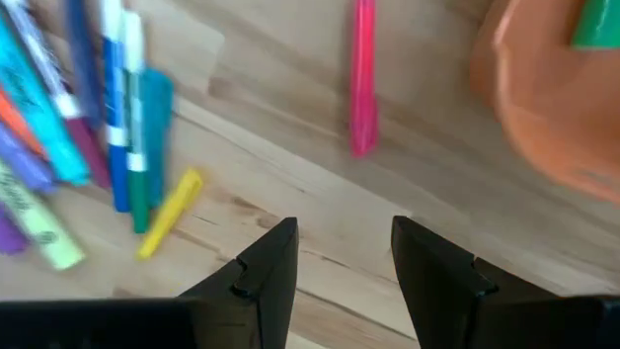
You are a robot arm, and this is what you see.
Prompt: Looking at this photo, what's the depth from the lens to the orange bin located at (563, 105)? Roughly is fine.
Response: Its depth is about 16 cm.

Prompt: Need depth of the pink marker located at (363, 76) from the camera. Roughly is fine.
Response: About 17 cm.

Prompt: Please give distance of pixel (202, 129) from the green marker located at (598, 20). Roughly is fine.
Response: About 21 cm apart.

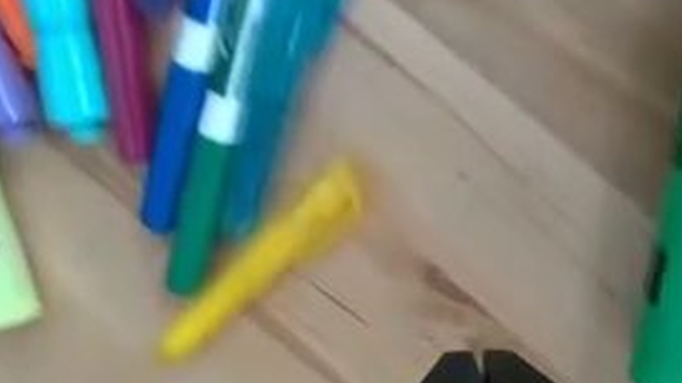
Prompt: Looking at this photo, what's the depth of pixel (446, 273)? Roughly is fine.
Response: Its depth is about 20 cm.

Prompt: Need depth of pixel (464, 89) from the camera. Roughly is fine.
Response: About 19 cm.

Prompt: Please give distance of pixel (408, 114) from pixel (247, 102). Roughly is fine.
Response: About 4 cm apart.

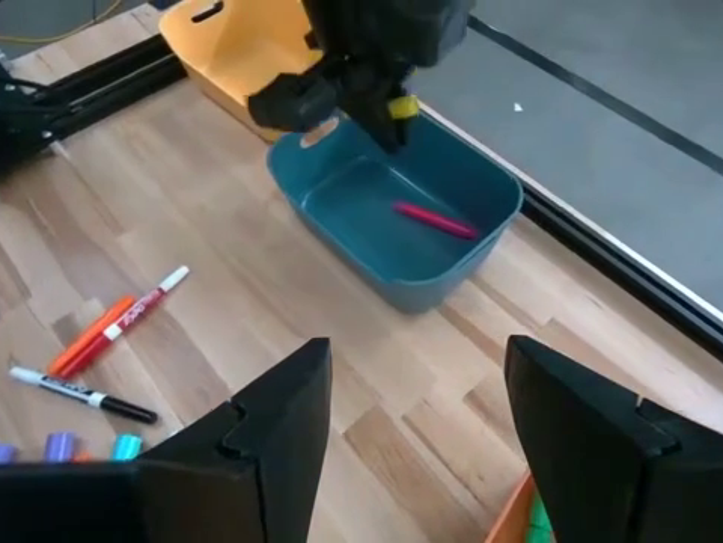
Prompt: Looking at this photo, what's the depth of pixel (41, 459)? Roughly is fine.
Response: Its depth is about 38 cm.

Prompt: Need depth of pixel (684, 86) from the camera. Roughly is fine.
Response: About 193 cm.

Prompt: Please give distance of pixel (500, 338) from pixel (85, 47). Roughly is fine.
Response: About 66 cm apart.

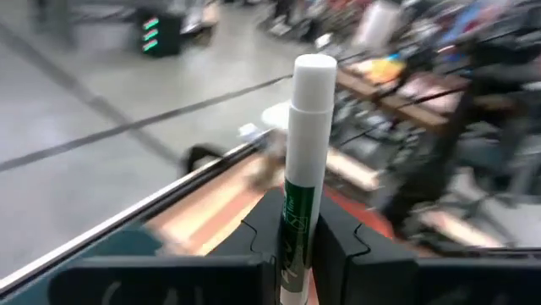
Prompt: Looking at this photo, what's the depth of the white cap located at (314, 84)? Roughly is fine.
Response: Its depth is about 6 cm.

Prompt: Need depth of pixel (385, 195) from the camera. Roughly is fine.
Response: About 68 cm.

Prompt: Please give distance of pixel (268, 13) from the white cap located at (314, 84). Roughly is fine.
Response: About 604 cm apart.

